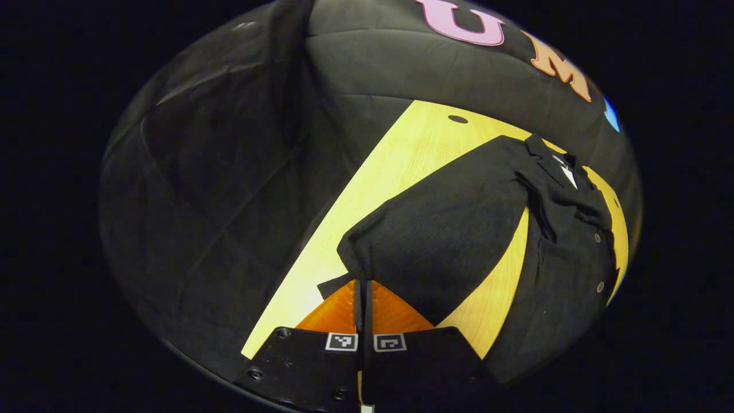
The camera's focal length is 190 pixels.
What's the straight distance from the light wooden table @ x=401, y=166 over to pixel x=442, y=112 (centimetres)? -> About 32.5 centimetres, straight-line.
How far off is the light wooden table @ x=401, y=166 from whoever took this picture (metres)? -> The camera is 0.252 metres from the light wooden table @ x=401, y=166.
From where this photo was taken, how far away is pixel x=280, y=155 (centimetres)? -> Depth: 48.3 centimetres.
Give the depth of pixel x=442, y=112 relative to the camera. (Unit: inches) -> 16.0 inches from the camera.
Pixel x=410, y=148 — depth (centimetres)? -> Close to 28.2 centimetres.
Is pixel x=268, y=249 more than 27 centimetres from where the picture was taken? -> yes
